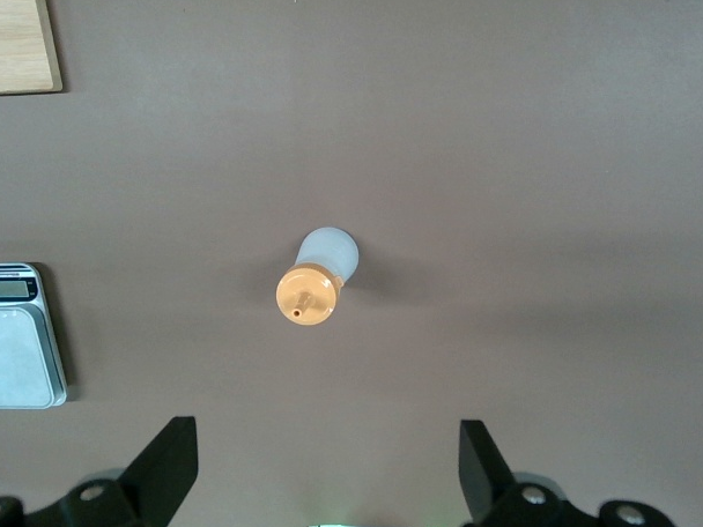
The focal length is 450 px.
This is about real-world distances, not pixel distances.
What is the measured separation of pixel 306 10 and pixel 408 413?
49.5 cm

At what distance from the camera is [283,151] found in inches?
20.26

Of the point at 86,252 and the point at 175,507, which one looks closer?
the point at 175,507

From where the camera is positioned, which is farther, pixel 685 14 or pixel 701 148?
pixel 701 148

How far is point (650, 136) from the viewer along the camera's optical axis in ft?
1.544

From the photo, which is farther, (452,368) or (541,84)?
(452,368)

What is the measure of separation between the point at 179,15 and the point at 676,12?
51.5 cm

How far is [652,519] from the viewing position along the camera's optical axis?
0.297ft

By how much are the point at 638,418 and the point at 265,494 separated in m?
0.519

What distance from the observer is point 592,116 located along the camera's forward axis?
0.471 metres

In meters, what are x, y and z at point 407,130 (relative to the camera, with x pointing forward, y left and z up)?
(0.494, -0.062, 0.148)

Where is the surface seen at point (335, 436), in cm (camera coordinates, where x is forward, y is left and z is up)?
(60.9, 2.1, -23.6)

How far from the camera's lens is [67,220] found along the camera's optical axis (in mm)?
565

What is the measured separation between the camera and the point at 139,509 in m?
0.114

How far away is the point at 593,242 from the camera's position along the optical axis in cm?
50.5

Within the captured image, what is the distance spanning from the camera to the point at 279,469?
24.96 inches

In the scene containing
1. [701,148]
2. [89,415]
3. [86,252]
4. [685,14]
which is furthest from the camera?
[89,415]

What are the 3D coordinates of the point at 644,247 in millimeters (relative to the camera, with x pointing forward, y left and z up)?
(501, -336, 18)

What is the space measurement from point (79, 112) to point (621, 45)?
60.3cm

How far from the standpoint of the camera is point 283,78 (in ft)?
1.618

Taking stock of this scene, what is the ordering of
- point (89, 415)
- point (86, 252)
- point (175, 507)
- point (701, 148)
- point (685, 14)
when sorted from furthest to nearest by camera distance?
point (89, 415)
point (86, 252)
point (701, 148)
point (685, 14)
point (175, 507)

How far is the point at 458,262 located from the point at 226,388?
351 millimetres

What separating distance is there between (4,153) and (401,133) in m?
0.482
